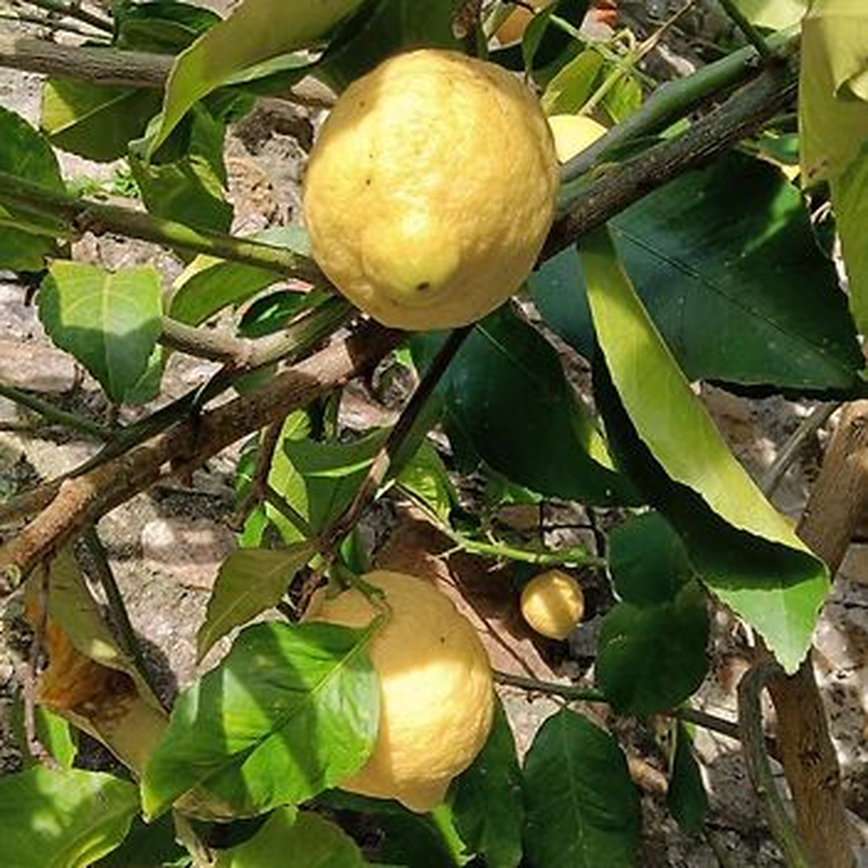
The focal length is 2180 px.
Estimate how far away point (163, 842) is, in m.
0.715
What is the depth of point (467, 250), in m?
0.522
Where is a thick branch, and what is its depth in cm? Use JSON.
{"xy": [104, 67], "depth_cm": 69.8}
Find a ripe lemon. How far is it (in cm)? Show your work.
Location: (430, 188)
Endpoints: (395, 326), (467, 57)
Apparent span = √((467 − 395)² + (326 − 57)²) = 278 px
Actual span ≈ 6.7 cm
Depth = focal length × actual span ÷ apparent span = 2180 × 6.7 ÷ 278 = 52.5 cm
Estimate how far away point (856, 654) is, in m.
1.043
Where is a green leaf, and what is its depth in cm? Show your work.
Location: (694, 450)
Endpoints: (580, 247), (807, 647)
Apparent span = √((807 − 580)² + (647 − 247)²) = 460 px
Actual span ≈ 12.1 cm
Depth = focal length × actual span ÷ apparent span = 2180 × 12.1 ÷ 460 = 57.3 cm
